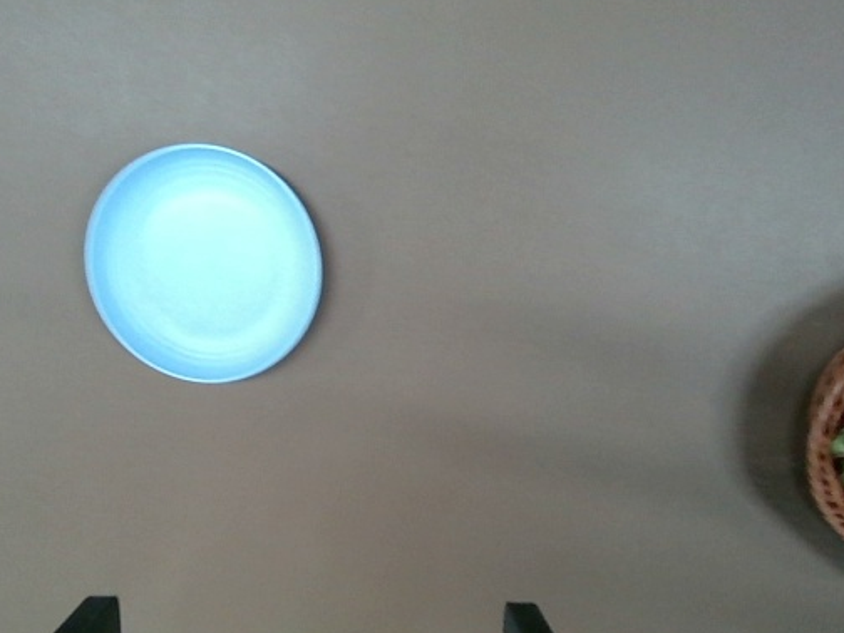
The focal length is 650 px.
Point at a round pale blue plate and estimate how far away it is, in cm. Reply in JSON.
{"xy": [201, 245], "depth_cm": 56.2}
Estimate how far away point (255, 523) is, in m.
0.641
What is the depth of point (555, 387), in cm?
58.7
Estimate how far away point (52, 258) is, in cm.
57.5
